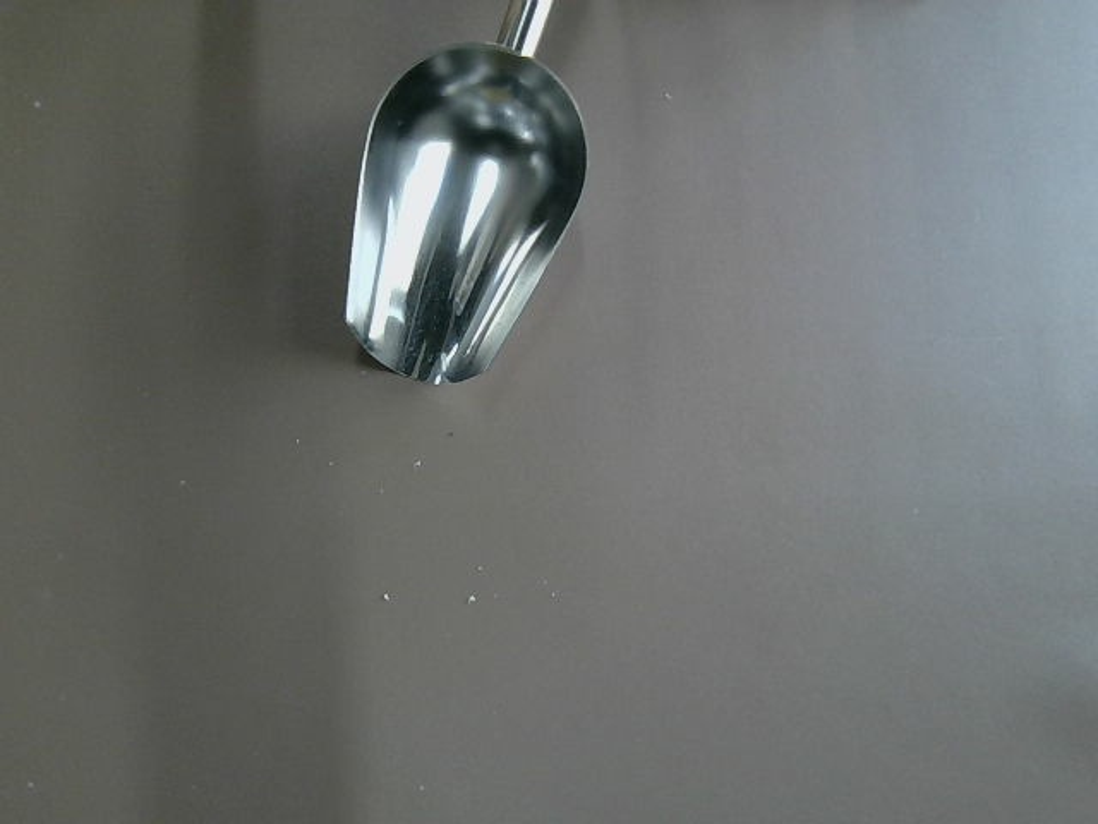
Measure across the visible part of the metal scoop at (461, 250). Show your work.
True size ~ 14.8 cm
Opposite edges: (443, 382), (491, 45)
Apparent size = sqrt((491 - 443)**2 + (382 - 45)**2) = 340 px
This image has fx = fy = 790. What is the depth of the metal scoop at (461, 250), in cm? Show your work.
Depth = focal length * true size / apparent size = 790 * 14.8 / 340 = 34.4 cm
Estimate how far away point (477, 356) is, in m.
0.36
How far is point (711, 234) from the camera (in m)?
0.39
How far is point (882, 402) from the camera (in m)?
0.39
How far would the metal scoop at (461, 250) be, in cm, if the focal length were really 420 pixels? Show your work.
Depth = focal length * true size / apparent size = 420 * 14.8 / 340 = 18.3 cm
